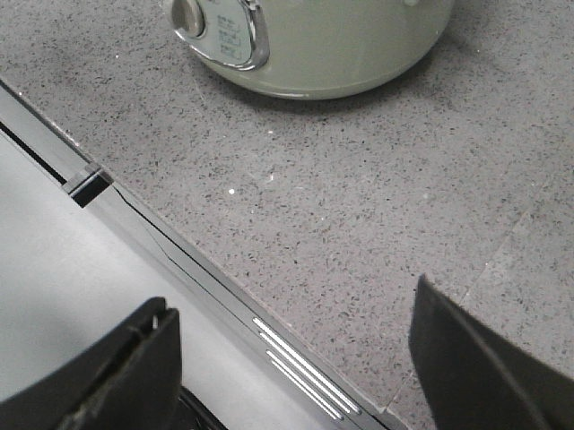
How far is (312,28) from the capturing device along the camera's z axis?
0.292 m

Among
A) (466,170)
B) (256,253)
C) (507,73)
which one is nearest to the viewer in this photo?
(256,253)

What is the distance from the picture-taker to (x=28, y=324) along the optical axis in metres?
1.017

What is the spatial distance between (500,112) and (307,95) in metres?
0.162

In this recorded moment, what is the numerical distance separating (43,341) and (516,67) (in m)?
1.048

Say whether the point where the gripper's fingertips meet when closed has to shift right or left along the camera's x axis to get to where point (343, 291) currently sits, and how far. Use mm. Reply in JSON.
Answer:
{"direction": "right", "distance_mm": 38}

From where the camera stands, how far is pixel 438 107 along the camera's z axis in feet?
1.221

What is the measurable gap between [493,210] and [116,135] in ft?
0.991

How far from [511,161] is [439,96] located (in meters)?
0.080

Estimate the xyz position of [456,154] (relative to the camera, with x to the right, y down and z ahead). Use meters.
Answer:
(0.136, -0.040, 0.350)

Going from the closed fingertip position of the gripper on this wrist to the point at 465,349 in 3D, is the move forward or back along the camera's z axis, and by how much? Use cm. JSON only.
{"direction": "back", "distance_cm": 3.2}

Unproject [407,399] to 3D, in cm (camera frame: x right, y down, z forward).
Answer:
(7.5, 11.8, 27.0)

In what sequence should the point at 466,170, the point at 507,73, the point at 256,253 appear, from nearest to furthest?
the point at 256,253 < the point at 466,170 < the point at 507,73

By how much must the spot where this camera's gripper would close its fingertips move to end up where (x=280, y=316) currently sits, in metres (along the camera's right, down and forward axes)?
(-0.006, 0.043, 0.179)

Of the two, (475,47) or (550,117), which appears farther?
(475,47)

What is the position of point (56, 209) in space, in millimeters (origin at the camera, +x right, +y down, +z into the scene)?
(-574, 12, 1124)

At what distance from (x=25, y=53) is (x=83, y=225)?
75.7 cm

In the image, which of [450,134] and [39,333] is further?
[39,333]

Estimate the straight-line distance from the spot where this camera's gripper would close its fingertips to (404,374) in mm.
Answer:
190

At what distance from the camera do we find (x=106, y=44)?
0.417 meters

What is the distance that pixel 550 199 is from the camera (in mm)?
330

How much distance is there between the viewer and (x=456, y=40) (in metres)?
0.407

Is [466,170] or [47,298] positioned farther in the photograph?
[47,298]

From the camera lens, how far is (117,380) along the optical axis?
0.080m

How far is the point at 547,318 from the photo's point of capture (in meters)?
0.290

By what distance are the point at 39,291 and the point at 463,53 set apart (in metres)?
1.037

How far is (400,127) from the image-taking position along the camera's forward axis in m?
0.363
